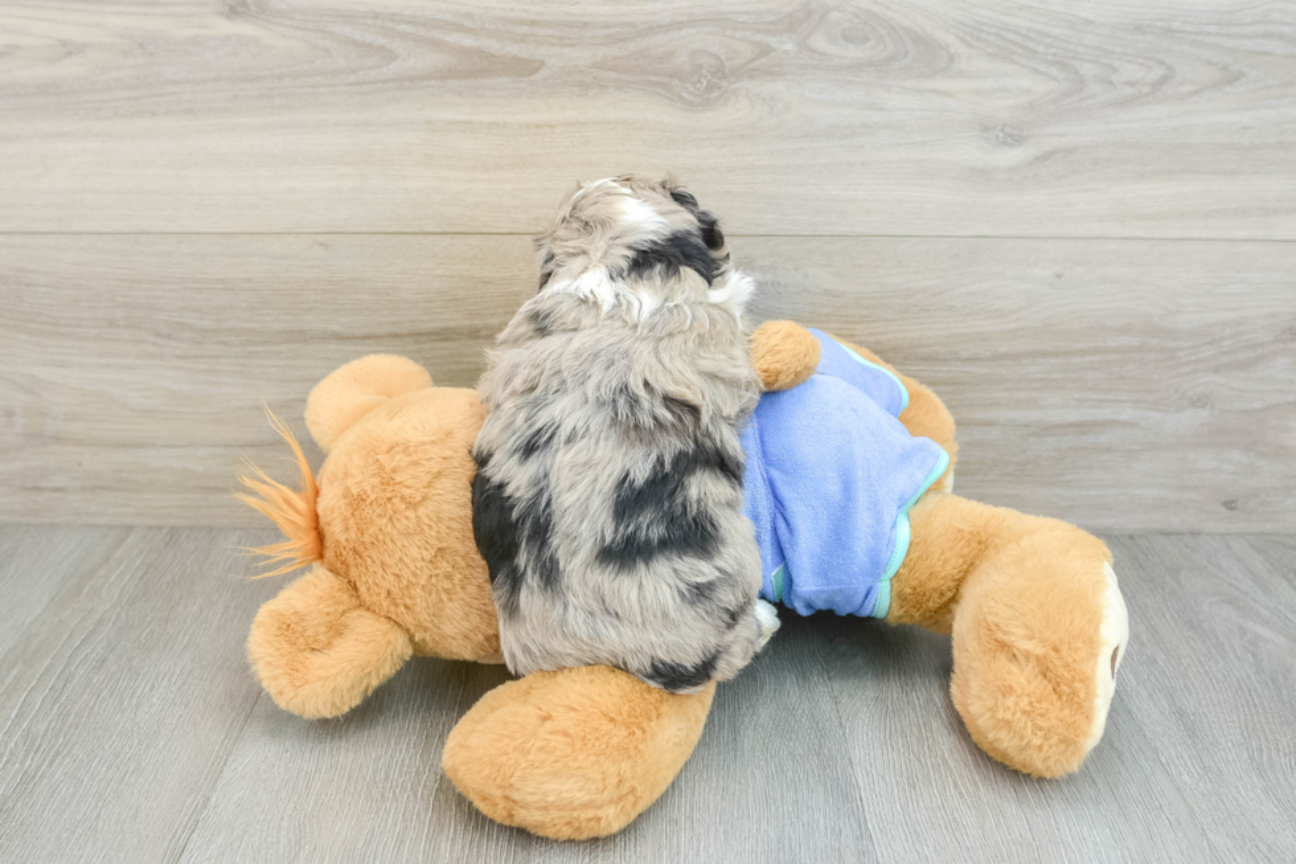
the blue shirt distance from viewpoint (cm)	62.9
distance camera to point <41, 32> (cm)	72.3
point <222, 401> camera range (cm)	82.3
camera-to-point <677, 373> distance (cm)	57.2
closer one (point <147, 295>, the puppy near <623, 450>)	puppy near <623, 450>
measured distance the blue shirt near <835, 486> to the puppy near <623, 450> (cm)	13.8
